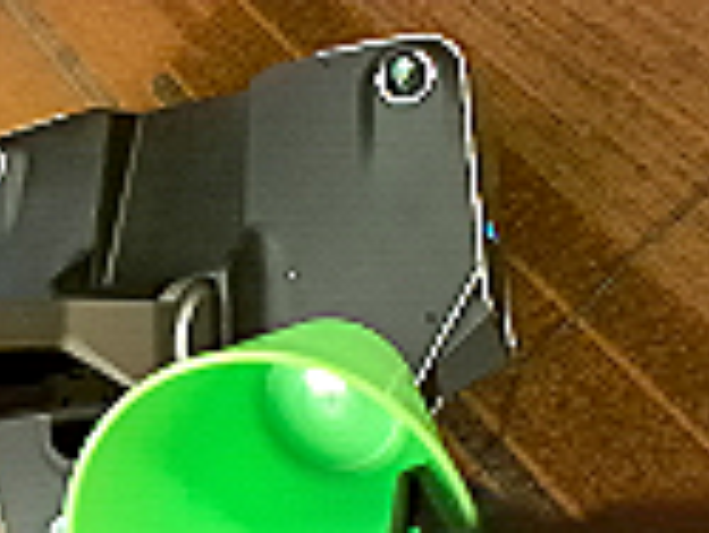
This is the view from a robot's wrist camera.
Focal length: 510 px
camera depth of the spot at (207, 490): 16.4 cm
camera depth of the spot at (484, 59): 74.4 cm
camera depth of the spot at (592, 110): 69.5 cm
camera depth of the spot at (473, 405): 69.9 cm
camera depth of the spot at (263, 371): 18.5 cm
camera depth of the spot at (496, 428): 68.8 cm
